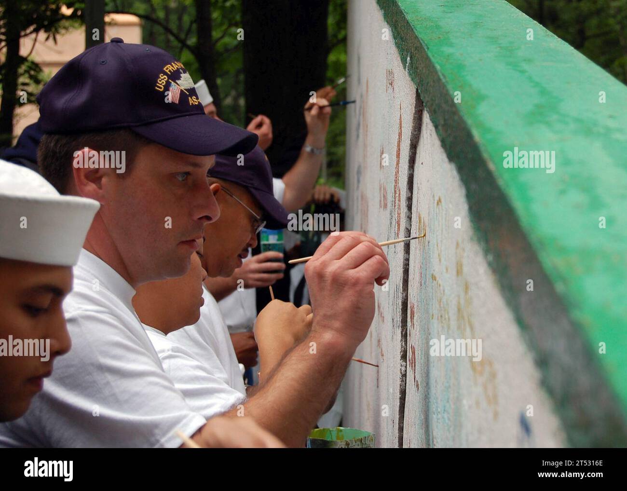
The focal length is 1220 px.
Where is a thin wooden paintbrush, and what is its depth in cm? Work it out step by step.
Position in the image: (380, 243)
Edges: (288, 262), (426, 233)
Size in the image = sqrt((426 - 288)**2 + (262 - 233)**2) = 141 px
Physical size ~ 17.2 cm
Distance from the camera = focal length * physical size / size in the image = 1220 * 17.2 / 141 = 148.8 cm
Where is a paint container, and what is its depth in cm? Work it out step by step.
Position in the image: (340, 438)
Edges: (307, 438), (374, 439)
Size in the image = sqrt((374 - 307)**2 + (439 - 438)**2) = 67 px
Physical size ~ 9.3 cm
Distance from the camera = focal length * physical size / size in the image = 1220 * 9.3 / 67 = 169.3 cm
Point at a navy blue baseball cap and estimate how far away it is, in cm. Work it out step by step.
Position in the image: (137, 100)
Edges: (50, 79), (257, 137)
Size in the image = sqrt((257 - 50)**2 + (137 - 79)**2) = 215 px
Physical size ~ 25.1 cm
Distance from the camera = focal length * physical size / size in the image = 1220 * 25.1 / 215 = 142.4 cm
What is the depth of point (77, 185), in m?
1.41
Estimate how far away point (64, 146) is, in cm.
142.1
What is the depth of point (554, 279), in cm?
89.8
